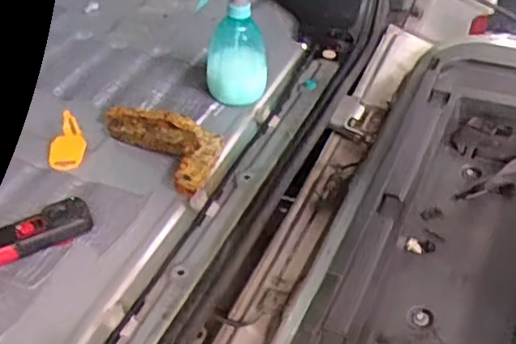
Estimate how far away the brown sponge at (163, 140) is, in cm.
82.1
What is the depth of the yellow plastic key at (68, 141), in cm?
81.9
